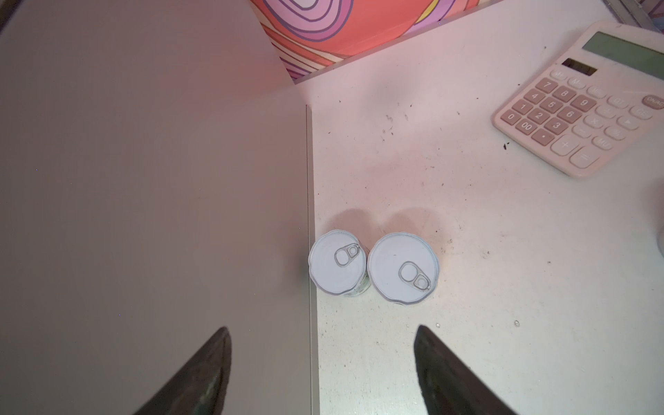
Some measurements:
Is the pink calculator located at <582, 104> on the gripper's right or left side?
Right.
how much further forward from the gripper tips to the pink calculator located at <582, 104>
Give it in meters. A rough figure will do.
0.23m.
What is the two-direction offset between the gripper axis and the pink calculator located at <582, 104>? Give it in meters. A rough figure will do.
0.31m to the right and 0.07m up.
